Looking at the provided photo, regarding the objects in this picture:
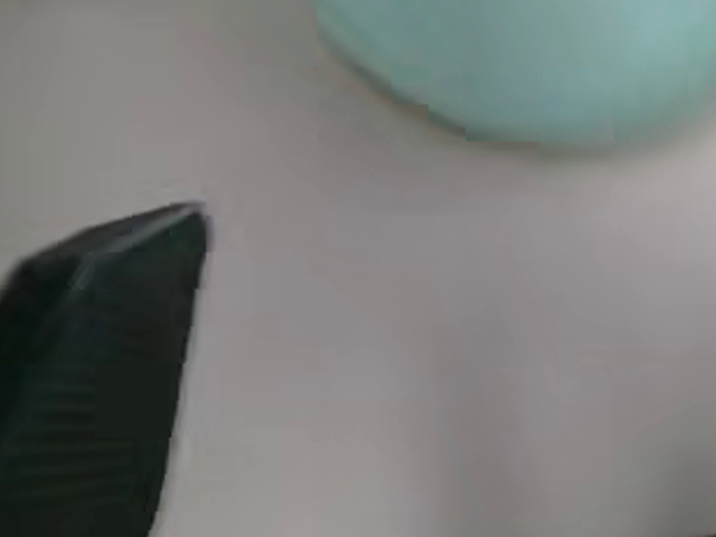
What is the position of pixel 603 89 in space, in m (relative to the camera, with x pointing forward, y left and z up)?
(0.302, -0.084, 0.061)

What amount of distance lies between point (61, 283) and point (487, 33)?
10.05 inches

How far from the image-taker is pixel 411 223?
0.889 feet

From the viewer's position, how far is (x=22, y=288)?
76 mm

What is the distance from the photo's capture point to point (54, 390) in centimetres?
6.8

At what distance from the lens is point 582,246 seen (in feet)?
0.897

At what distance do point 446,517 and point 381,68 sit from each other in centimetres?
13.9

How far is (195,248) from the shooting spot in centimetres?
10.0

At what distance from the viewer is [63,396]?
69 millimetres

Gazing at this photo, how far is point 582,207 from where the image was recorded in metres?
0.283

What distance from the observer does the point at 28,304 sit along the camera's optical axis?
0.237 ft

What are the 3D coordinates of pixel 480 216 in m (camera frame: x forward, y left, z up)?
(0.275, -0.037, 0.016)

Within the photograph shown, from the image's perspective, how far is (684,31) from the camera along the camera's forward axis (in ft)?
1.066

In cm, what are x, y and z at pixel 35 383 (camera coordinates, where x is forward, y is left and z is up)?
(6.6, 2.2, -0.8)

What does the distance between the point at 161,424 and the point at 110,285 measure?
0.71 inches
